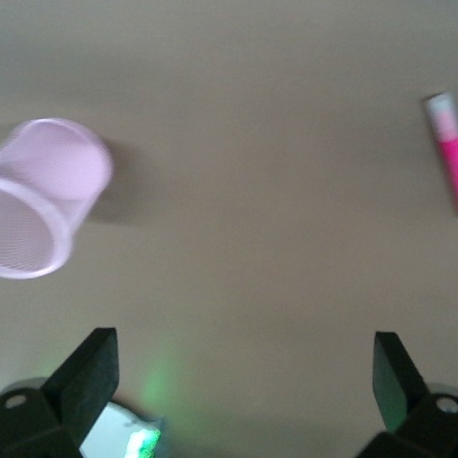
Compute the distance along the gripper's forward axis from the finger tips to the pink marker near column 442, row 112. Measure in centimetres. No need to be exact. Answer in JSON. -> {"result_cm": 19}
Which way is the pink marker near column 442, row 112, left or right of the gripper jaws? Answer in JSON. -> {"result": "right"}
